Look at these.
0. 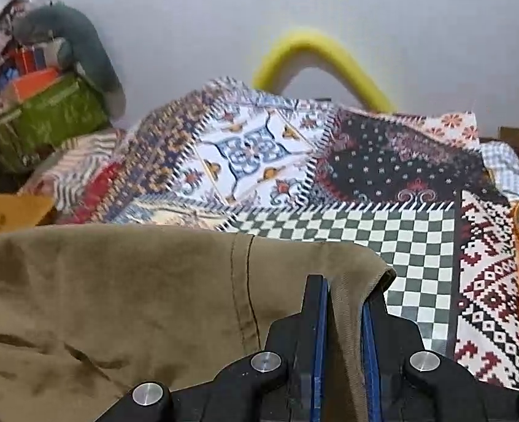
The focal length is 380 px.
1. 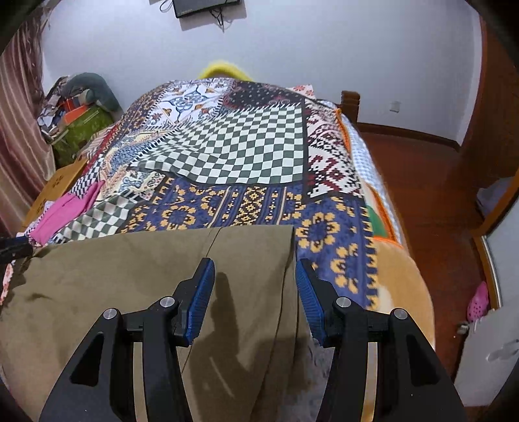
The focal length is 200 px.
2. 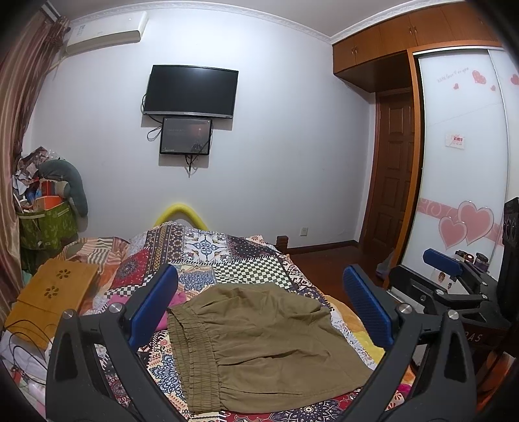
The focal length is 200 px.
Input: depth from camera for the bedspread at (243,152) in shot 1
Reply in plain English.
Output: Estimated at 296 mm.
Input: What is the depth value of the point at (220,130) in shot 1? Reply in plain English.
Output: Roughly 336 mm from the viewpoint.
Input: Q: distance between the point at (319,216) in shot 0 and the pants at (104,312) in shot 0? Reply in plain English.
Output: Estimated: 298 mm.
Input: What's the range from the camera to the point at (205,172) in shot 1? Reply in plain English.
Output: The point at (205,172) in shot 1 sits about 284 mm away.
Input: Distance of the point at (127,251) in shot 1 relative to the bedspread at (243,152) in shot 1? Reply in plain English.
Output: Looks like 213 mm.
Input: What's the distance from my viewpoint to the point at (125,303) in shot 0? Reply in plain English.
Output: Somewhere near 168 mm.
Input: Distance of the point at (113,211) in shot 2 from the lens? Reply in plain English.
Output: 1351 mm or so.
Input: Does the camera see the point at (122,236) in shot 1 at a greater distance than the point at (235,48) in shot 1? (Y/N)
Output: N
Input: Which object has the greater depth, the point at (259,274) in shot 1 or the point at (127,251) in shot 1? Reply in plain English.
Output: It's the point at (127,251) in shot 1.
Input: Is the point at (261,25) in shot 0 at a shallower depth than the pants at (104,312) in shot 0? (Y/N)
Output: N
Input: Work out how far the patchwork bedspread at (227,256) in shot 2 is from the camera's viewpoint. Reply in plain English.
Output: 810 mm, roughly.
